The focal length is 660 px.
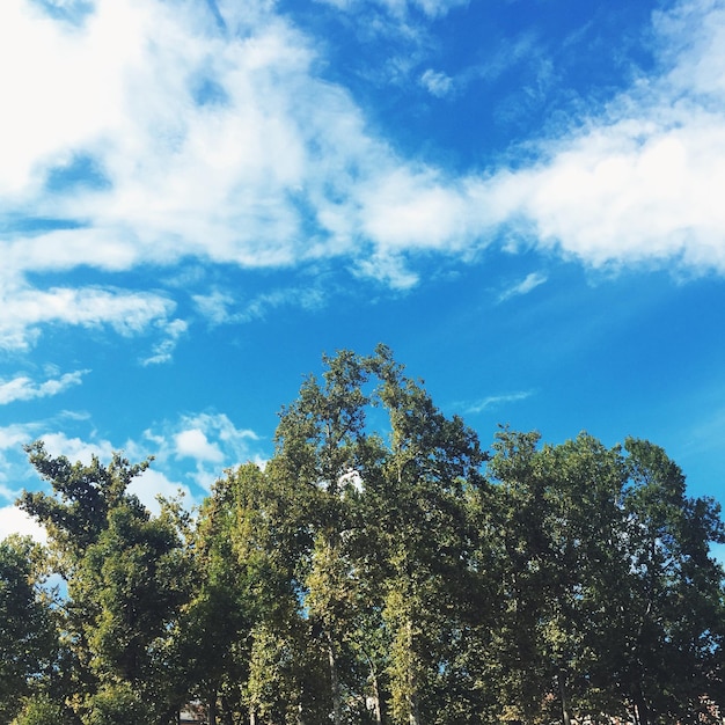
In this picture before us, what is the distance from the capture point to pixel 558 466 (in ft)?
145

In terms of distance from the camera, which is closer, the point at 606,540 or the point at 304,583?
the point at 304,583

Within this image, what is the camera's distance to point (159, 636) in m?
37.9

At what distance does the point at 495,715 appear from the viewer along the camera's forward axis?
4241 centimetres

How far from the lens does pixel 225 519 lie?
45.5 m

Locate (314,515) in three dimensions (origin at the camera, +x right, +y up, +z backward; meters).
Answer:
(-2.36, -7.53, -32.62)

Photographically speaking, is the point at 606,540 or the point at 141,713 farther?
the point at 606,540

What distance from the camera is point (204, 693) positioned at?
38.3m

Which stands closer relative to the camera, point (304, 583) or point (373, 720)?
point (304, 583)

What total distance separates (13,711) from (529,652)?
28976 mm

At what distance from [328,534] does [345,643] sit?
8327 mm

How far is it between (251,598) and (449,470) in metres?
13.7

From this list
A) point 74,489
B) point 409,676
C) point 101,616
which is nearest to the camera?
point 409,676

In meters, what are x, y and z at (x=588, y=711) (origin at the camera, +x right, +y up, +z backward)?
(13.14, -20.27, -38.59)

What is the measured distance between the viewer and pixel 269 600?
3394cm

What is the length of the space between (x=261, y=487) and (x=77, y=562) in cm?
1697

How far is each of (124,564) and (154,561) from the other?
1.95m

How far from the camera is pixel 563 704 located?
37.4 metres

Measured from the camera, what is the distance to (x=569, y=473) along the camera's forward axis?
139 ft

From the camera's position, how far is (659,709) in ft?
126

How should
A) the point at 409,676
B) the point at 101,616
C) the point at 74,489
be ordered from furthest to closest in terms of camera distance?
the point at 74,489 → the point at 101,616 → the point at 409,676

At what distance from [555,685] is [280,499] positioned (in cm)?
2076

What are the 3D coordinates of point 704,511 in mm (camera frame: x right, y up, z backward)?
(21507, -9352, -41781)
